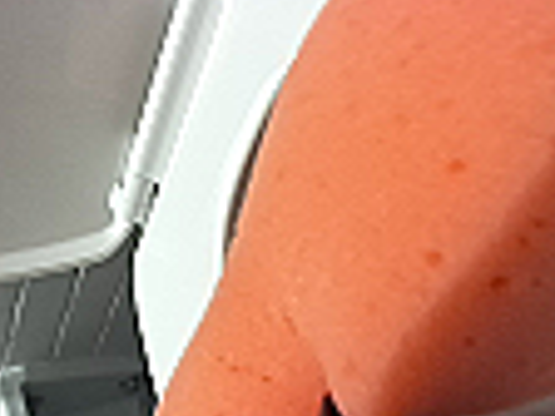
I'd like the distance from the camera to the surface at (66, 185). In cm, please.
Approximately 32.2 centimeters.
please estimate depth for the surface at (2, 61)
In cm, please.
Approximately 27.1 centimeters.
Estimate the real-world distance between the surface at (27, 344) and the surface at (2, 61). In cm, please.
Roughly 71.6 centimeters in a straight line.
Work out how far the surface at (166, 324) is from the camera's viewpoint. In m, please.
About 0.306 meters.
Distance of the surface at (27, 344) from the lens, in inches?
Close to 32.2 inches.
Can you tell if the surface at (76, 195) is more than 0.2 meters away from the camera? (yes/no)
yes
